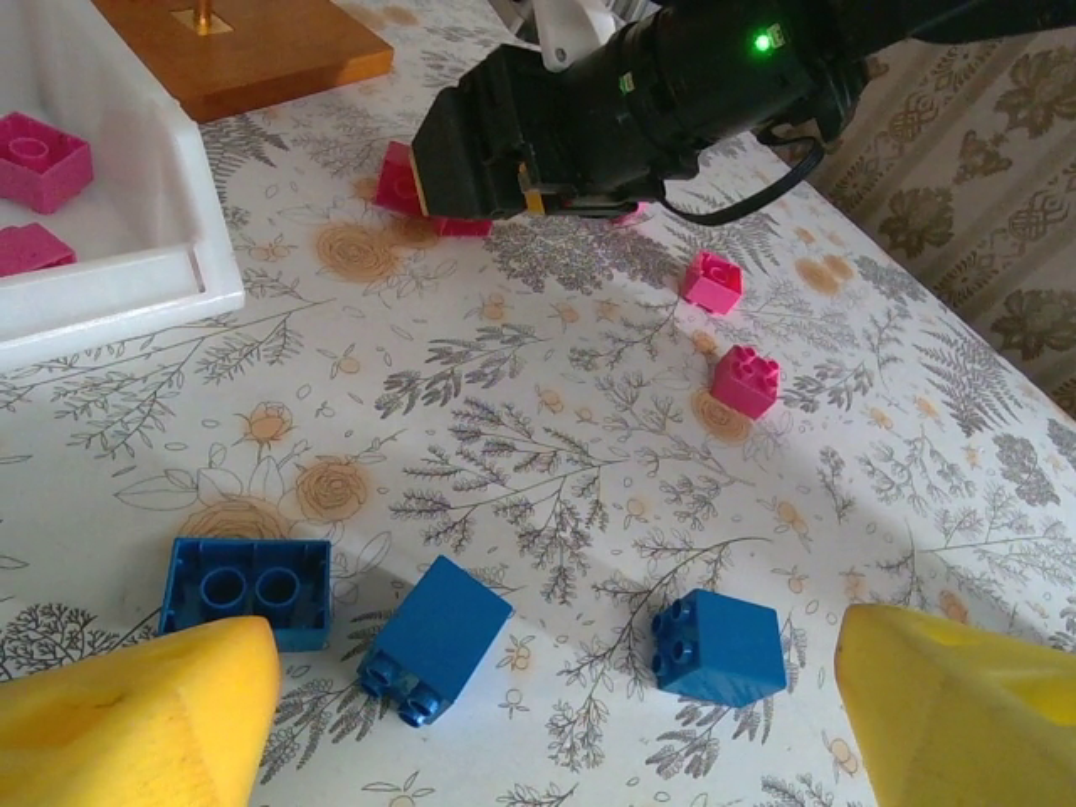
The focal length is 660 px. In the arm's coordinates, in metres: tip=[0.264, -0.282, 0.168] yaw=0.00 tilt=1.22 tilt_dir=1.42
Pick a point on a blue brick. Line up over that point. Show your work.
Blue brick: pixel (274, 580)
Spot straight below the gripper: below the image
Error right in the image: about -0.046 m
Error up in the image: about 0.063 m
Image right, in the arm's axes = (cos(yaw), sin(yaw)) = (cos(0.00), sin(0.00)) = (1.000, 0.000)
Image up, in the arm's axes = (-sin(yaw), cos(yaw)) = (0.000, 1.000)
Move = error right * image right + error up * image up = -0.046 * (1.000, 0.000) + 0.063 * (0.000, 1.000) = (-0.046, 0.063) m
Target = tip + move = (0.264, -0.282) + (-0.046, 0.063) = (0.218, -0.219) m
Distance to move = sqrt((-0.046)^2 + 0.063^2) = 0.078 m
Lined up before the move (within 0.02 m)? 0.078 >= 0.02, so no
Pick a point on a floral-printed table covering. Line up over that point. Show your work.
Floral-printed table covering: pixel (416, 395)
Spot straight below the gripper: below the image
Error right in the image: about -0.010 m
Error up in the image: about 0.169 m
Image right, in the arm's axes = (cos(yaw), sin(yaw)) = (cos(0.00), sin(0.00)) = (1.000, 0.000)
Image up, in the arm's axes = (-sin(yaw), cos(yaw)) = (0.000, 1.000)
Move = error right * image right + error up * image up = -0.010 * (1.000, 0.000) + 0.169 * (0.000, 1.000) = (-0.010, 0.169) m
Target = tip + move = (0.264, -0.282) + (-0.010, 0.169) = (0.254, -0.113) m
Distance to move = sqrt((-0.010)^2 + 0.169^2) = 0.169 m
Lined up before the move (within 0.02 m)? 0.169 >= 0.02, so no
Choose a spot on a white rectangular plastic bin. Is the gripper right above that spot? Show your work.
White rectangular plastic bin: pixel (147, 234)
Spot straight below the gripper: below the image
Error right in the image: about -0.138 m
Error up in the image: about 0.208 m
Image right, in the arm's axes = (cos(yaw), sin(yaw)) = (cos(0.00), sin(0.00)) = (1.000, 0.000)
Image up, in the arm's axes = (-sin(yaw), cos(yaw)) = (0.000, 1.000)
Move = error right * image right + error up * image up = -0.138 * (1.000, 0.000) + 0.208 * (0.000, 1.000) = (-0.138, 0.208) m
Target = tip + move = (0.264, -0.282) + (-0.138, 0.208) = (0.126, -0.074) m
Distance to move = sqrt((-0.138)^2 + 0.208^2) = 0.250 m
Lined up (within 0.02 m)? 0.250 >= 0.02, so no
